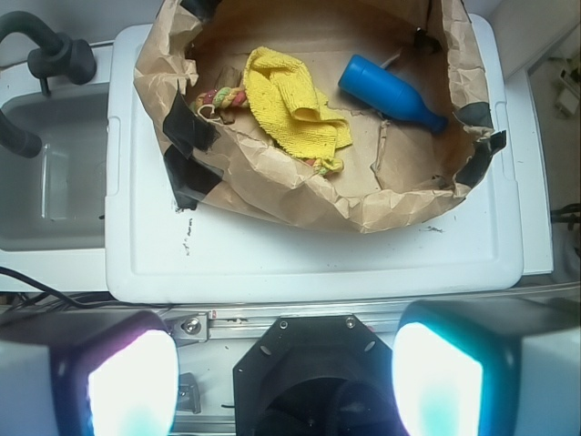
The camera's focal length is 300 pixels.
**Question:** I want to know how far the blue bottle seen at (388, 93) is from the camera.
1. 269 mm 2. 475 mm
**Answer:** 1.

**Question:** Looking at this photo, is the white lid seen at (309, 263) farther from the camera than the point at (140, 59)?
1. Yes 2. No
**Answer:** 1.

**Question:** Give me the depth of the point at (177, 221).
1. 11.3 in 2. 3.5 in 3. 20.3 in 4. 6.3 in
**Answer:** 1.

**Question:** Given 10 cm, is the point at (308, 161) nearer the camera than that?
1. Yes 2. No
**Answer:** 2.

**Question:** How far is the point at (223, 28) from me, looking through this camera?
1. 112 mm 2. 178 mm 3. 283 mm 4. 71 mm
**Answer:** 3.

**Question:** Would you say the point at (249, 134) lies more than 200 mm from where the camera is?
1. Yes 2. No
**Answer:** 1.

